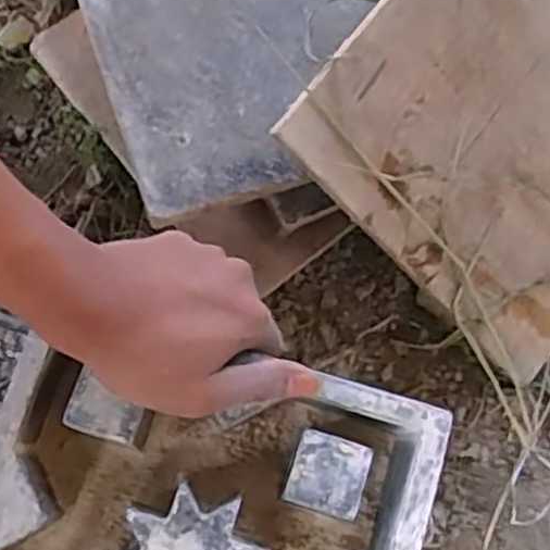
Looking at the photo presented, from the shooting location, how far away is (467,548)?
1.712 ft

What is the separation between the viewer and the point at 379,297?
22.03 inches

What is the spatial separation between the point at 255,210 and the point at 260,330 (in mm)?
158

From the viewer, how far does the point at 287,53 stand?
0.519 meters

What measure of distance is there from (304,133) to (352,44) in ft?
0.194

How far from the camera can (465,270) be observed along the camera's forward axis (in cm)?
50.9

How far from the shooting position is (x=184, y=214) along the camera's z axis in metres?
0.497

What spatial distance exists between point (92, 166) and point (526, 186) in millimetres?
304

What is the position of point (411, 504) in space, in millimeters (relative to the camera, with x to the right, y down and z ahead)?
(70, 118, 394)

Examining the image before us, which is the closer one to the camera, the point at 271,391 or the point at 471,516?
the point at 271,391

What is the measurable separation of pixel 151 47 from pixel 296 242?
16.1cm

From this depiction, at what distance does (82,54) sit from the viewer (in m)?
0.567

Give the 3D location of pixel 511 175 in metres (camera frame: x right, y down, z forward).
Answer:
(0.155, -0.065, 0.513)

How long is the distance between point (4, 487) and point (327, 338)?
0.247 meters

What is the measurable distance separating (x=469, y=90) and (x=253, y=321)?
8.41 inches

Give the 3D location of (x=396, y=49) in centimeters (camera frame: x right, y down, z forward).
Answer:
(7.2, -13.5, 47.1)

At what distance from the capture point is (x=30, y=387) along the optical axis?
40.2 centimetres

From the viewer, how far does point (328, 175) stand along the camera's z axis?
1.515 feet

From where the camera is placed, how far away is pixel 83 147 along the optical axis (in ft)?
1.864
